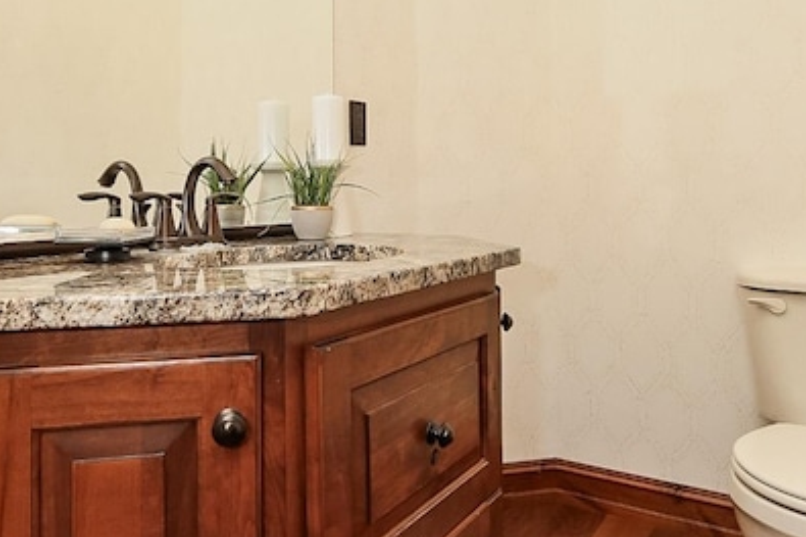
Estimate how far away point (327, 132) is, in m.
1.725
